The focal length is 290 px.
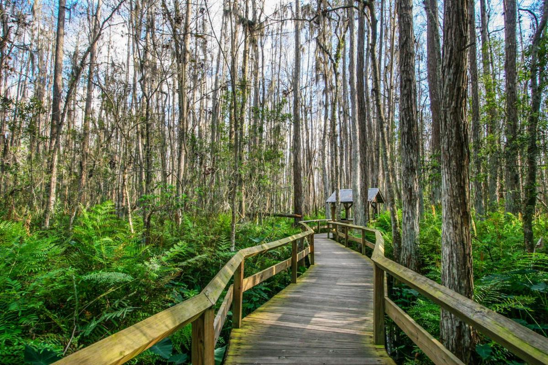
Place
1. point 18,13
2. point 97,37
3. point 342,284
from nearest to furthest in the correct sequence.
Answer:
point 342,284, point 97,37, point 18,13

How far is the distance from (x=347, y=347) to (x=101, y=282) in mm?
2996

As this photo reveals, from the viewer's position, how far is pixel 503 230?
7.57 metres

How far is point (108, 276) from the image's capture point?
3229 mm

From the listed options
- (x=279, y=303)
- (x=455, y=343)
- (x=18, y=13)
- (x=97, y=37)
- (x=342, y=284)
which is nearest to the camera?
(x=455, y=343)

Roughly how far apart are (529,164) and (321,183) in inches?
1499

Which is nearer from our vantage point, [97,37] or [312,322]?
[312,322]

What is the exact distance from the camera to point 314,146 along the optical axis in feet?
118

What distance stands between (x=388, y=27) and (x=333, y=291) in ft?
80.6

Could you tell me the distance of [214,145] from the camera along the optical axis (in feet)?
48.2

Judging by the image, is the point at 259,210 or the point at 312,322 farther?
the point at 259,210

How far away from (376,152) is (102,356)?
20296mm

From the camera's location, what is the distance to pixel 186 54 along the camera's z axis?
9.29m

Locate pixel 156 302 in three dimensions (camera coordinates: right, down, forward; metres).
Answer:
(-1.53, 1.56, 3.79)

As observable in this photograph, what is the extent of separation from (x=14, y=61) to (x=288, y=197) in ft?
85.5

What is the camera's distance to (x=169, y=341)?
3316mm

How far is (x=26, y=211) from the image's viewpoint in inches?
374

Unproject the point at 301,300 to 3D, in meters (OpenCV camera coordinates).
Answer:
(0.49, 2.12, 5.24)

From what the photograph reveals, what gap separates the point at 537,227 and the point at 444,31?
21.7 ft

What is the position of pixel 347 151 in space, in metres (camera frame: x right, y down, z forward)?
(6.67, -2.81, 26.53)

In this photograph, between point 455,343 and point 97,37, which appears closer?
point 455,343

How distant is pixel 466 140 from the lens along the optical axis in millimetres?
3930

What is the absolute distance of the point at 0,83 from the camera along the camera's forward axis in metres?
16.0
